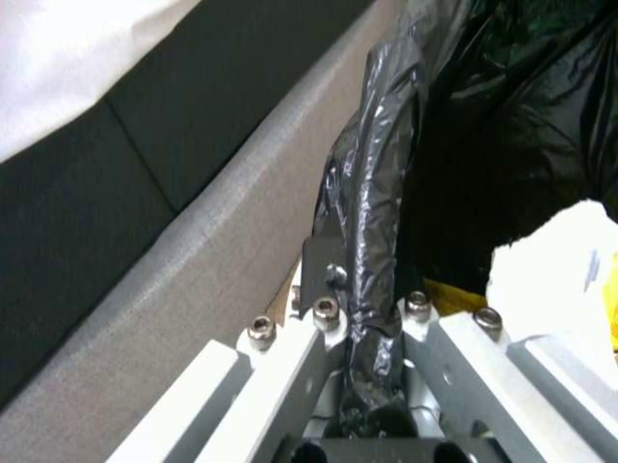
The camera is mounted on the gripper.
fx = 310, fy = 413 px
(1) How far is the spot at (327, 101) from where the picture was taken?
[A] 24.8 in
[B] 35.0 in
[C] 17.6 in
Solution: C
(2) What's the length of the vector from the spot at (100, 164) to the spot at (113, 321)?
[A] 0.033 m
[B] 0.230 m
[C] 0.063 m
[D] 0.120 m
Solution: D
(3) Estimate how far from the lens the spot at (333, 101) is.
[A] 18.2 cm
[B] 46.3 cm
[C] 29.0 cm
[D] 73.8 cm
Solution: B
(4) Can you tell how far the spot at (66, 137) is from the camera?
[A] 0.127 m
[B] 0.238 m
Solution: B
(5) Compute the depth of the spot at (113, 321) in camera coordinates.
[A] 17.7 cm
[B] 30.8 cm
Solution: B
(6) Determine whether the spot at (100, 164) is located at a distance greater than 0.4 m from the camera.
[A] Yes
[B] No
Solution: B
